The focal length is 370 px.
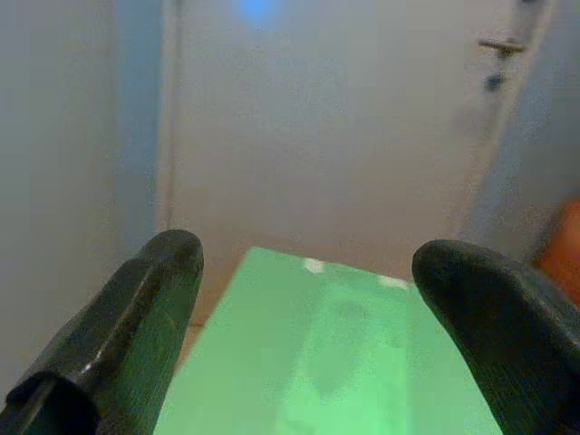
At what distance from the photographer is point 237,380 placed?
381mm

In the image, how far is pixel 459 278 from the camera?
0.086m

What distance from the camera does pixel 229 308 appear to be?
477mm

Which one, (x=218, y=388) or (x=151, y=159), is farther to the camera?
(x=151, y=159)

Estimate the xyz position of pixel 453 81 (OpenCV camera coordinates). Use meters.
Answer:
(0.378, -0.323, 0.859)

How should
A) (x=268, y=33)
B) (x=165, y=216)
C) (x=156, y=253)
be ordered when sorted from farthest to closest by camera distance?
(x=165, y=216) → (x=268, y=33) → (x=156, y=253)

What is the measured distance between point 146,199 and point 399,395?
73.8 centimetres

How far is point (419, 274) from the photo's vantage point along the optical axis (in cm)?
10.1

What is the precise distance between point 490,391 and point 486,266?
0.025 metres

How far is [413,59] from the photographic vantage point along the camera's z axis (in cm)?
83.2

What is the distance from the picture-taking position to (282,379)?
1.287ft

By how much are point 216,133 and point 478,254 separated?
83.9cm

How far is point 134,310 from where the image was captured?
0.064 meters

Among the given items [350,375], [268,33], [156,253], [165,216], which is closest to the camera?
[156,253]

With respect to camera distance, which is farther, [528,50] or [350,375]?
[528,50]

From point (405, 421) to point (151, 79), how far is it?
0.805 m

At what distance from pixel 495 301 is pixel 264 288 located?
0.466 metres

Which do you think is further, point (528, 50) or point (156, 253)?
point (528, 50)

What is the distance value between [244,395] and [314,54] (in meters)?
0.712

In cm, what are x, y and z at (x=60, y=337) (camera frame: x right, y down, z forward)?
(-3.8, 2.0, 6.0)

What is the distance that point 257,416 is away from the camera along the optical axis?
0.348 meters

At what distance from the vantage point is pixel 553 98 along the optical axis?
0.908 meters

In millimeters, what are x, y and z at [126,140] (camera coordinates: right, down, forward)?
(-389, -180, 849)
